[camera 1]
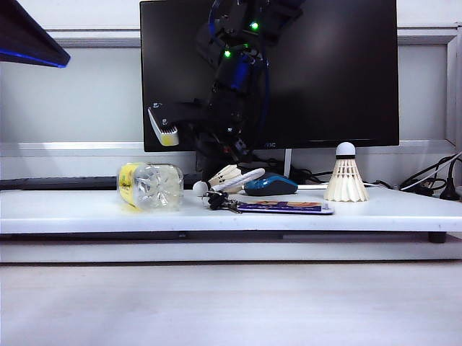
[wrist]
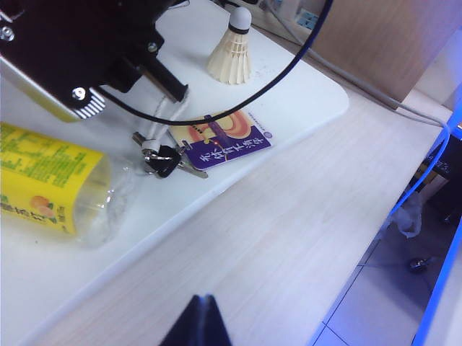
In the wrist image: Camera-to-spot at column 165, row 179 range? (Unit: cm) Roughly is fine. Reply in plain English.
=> The spot at column 165, row 179 sits 31 cm from the camera.
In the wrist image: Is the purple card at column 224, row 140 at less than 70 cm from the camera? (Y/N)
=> Y
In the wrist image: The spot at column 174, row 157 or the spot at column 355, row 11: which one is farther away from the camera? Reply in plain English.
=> Seen from the camera, of the spot at column 174, row 157 and the spot at column 355, row 11 the further one is the spot at column 355, row 11.
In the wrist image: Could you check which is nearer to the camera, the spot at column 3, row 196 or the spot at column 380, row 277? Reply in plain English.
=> Of the two, the spot at column 3, row 196 and the spot at column 380, row 277, the one nearest the camera is the spot at column 3, row 196.
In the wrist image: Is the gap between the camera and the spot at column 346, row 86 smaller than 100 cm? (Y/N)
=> Y
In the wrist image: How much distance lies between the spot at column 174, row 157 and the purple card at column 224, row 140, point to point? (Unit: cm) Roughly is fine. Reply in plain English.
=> The distance separating the spot at column 174, row 157 and the purple card at column 224, row 140 is roughly 7 cm.
